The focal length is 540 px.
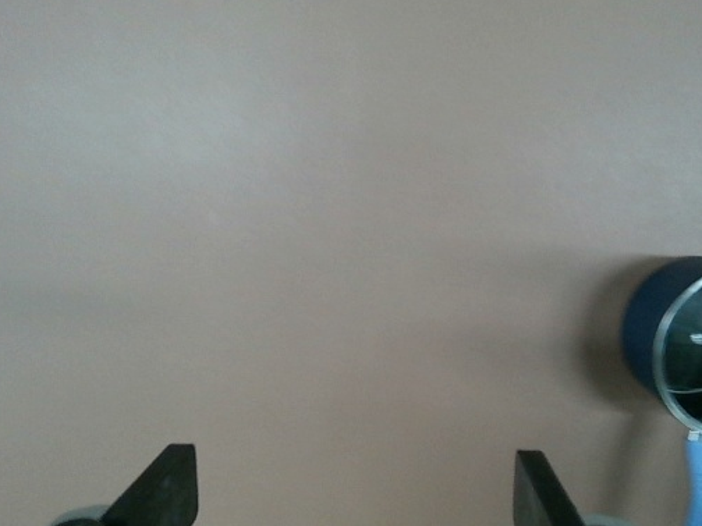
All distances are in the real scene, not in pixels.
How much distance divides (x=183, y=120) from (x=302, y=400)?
1.032ft

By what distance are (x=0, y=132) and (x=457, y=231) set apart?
471 millimetres

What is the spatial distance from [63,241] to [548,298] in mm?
508

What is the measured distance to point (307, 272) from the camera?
22.31 inches

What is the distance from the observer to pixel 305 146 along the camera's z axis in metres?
0.550

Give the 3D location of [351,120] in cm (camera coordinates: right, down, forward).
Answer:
(0.2, -14.3, 54.4)

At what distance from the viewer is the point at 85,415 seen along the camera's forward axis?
60.3 cm

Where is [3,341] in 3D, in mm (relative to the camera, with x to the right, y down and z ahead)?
(-369, 84, 597)

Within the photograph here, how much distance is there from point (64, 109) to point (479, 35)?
418mm

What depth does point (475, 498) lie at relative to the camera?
590mm

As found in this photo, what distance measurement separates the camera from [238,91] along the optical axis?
0.547 m

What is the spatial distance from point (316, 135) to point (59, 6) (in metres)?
0.276

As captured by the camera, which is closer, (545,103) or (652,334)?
(652,334)

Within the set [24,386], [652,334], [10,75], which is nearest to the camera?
[652,334]

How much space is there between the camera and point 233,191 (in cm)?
56.0

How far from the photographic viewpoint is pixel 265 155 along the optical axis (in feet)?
1.817

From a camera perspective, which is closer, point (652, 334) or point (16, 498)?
point (652, 334)

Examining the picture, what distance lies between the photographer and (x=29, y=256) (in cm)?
58.2

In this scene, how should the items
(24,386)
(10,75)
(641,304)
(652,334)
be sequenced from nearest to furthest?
1. (652,334)
2. (641,304)
3. (10,75)
4. (24,386)

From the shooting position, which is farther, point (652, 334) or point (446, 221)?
point (446, 221)

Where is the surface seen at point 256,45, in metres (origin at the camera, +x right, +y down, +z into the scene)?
(-0.091, -0.214, 0.540)

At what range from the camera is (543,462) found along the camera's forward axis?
144 mm

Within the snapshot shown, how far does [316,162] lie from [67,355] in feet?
1.109
